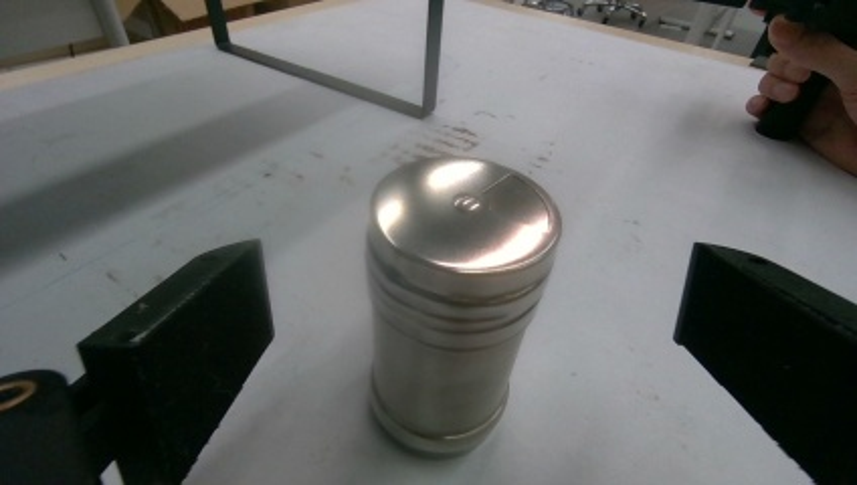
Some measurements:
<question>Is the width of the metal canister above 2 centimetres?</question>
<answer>Yes.</answer>
